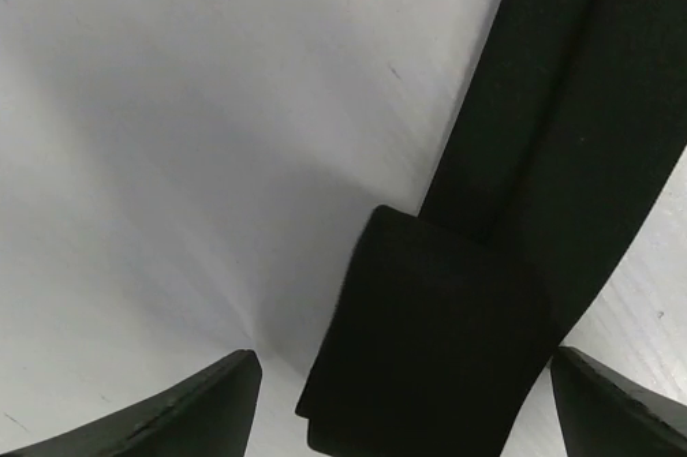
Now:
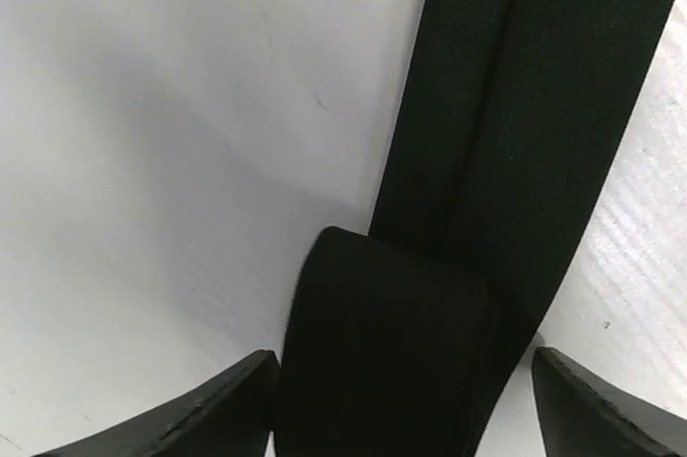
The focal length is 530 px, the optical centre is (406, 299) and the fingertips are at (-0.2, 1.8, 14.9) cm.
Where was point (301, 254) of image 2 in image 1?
[353, 232]
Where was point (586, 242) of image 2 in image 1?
[642, 234]
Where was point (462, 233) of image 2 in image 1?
[520, 219]
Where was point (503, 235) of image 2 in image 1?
[561, 222]
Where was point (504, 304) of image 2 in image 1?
[553, 294]
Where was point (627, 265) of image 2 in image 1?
[681, 257]
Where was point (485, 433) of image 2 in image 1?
[512, 428]
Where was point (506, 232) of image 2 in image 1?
[565, 219]
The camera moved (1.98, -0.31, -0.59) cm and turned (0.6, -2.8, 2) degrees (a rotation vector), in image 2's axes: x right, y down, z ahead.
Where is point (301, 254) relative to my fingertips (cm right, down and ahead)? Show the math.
In image 1: (353, 232)
Lens distortion: small
Without the rotation = (353, 232) rotated by (-0.6, 2.8, -2) degrees = (377, 239)
Disparity in x = 377 - 301 = 76 px
Pixels from centre = 377 - 406 = -29 px
Depth = (focal length * move right - pixels from centre * move ahead) / disparity = (530 * 1.98 - (-29) * (-0.59)) / 76 = (1049.4 - 17.11) / 76 = 1032.29 / 76 = 13.6 cm
Right of the camera = (x - centre x) * depth / focal length = (301 - 406) * 13.6 / 530 = -2.7 cm
Down from the camera = (y - centre y) * depth / focal length = (254 - 299) * 13.6 / 530 = -1.2 cm
From the fingertips = (right, down, depth) - fingertips = (-2.7, -1.2, 13.6) - (-0.2, 1.8, 14.9) = (-2.5, -3.0, -1.3) cm
Is that point where the fingertips would close? no
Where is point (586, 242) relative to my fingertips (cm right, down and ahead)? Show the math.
In image 1: (642, 234)
Lens distortion: small
Without the rotation = (642, 234) rotated by (-0.6, 2.8, -2) degrees = (671, 229)
Disparity in x = 671 - 586 = 85 px
Pixels from centre = 671 - 406 = 265 px
Depth = (focal length * move right - pixels from centre * move ahead) / disparity = (530 * 1.98 - 265 * (-0.59)) / 85 = (1049.4 - (-156.35)) / 85 = 1205.75 / 85 = 14.2 cm
Right of the camera = (x - centre x) * depth / focal length = (586 - 406) * 14.2 / 530 = 4.8 cm
Down from the camera = (y - centre y) * depth / focal length = (242 - 299) * 14.2 / 530 = -1.5 cm
From the fingertips = (right, down, depth) - fingertips = (4.8, -1.5, 14.2) - (-0.2, 1.8, 14.9) = (5.0, -3.3, -0.7) cm
Is that point where the fingertips would close? no
